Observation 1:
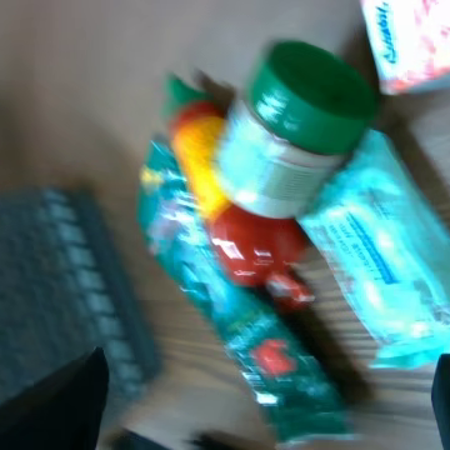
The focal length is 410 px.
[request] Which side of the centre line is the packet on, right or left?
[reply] Right.
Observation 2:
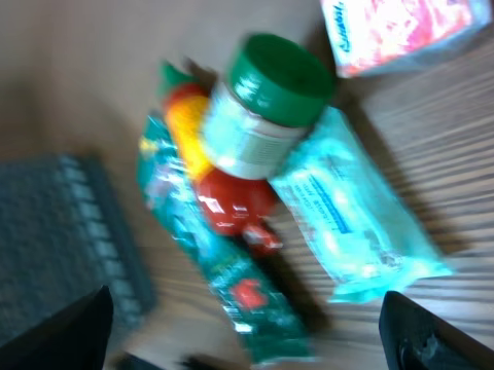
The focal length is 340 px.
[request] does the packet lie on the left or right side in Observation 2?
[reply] Right.
